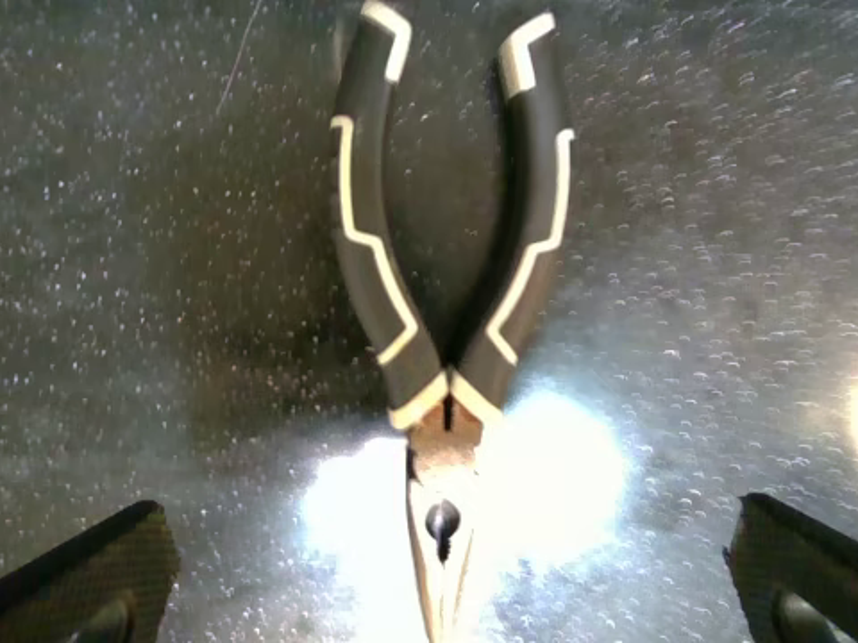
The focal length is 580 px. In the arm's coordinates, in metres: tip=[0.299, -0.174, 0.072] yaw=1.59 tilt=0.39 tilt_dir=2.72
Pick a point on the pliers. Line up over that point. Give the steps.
Pliers: pixel (444, 399)
Going straight down, the gripper lands at: (413, 455)
Offset right in the image ≈ 0.007 m
Offset up in the image ≈ 0.013 m
Image right, in the arm's axes = (cos(yaw), sin(yaw)) = (cos(1.59), sin(1.59)) = (-0.019, 1.000)
Image up, in the arm's axes = (-sin(yaw), cos(yaw)) = (-1.000, -0.019)
Move = offset right * image right + offset up * image up = 0.007 * (-0.019, 1.000) + 0.013 * (-1.000, -0.019) = (-0.013, 0.007) m
Target = tip + move = (0.299, -0.174) + (-0.013, 0.007) = (0.286, -0.167) m
Length of the move = sqrt((-0.013)^2 + 0.007^2) = 0.015 m
Lined up already (within 0.02 m)? 0.015 < 0.02, so yes
